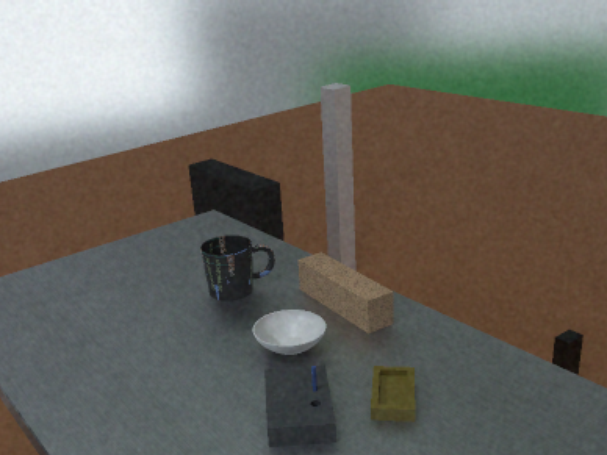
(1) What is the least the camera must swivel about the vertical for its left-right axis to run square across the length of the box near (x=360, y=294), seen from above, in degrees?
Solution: Around 32 degrees
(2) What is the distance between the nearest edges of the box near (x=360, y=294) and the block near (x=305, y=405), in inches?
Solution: Around 4.9 in
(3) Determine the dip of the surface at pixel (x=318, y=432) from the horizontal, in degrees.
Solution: Around 88 degrees
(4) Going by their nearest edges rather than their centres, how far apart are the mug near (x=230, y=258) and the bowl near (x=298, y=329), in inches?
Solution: Around 4.5 in
